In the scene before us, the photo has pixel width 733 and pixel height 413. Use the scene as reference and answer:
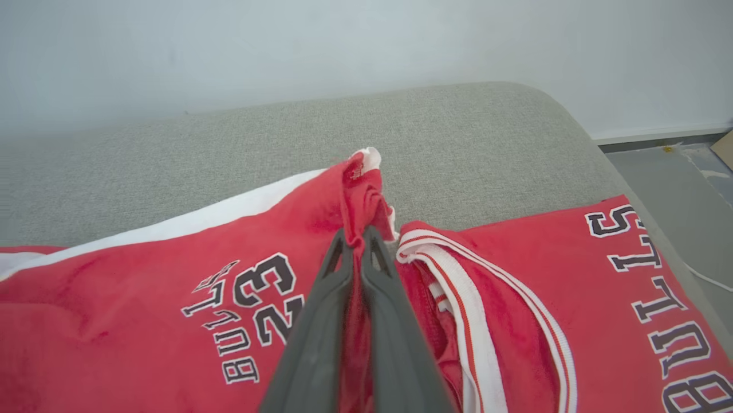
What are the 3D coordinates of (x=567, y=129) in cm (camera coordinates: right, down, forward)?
(22.8, -11.1, 31.3)

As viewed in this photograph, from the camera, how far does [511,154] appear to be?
0.279m

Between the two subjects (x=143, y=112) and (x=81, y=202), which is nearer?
(x=81, y=202)

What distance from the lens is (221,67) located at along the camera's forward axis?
41.4cm

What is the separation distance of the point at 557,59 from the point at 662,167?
19.88 inches

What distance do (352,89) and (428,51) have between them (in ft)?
0.434

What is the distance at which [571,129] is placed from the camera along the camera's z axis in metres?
0.314

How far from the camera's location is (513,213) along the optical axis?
0.777ft

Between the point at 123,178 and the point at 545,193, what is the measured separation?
0.392 metres

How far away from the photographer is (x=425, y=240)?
178 millimetres

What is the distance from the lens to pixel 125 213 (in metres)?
0.233

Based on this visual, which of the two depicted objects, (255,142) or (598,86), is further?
(598,86)

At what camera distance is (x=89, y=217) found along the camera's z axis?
23.2 cm

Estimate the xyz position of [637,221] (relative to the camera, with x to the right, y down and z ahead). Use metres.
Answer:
(0.211, -0.004, 0.211)

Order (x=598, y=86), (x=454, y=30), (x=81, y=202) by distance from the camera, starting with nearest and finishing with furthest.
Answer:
(x=81, y=202) < (x=454, y=30) < (x=598, y=86)

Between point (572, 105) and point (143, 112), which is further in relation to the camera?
point (572, 105)

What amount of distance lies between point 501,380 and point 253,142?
0.285 metres

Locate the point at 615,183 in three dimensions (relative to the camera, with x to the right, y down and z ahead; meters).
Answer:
(0.242, -0.042, 0.265)

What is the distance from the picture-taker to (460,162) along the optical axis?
0.268 meters

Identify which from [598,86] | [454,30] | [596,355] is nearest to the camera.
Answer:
[596,355]

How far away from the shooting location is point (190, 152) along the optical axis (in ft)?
0.914

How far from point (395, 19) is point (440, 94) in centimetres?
15.1

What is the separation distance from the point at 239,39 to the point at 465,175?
36.8 centimetres
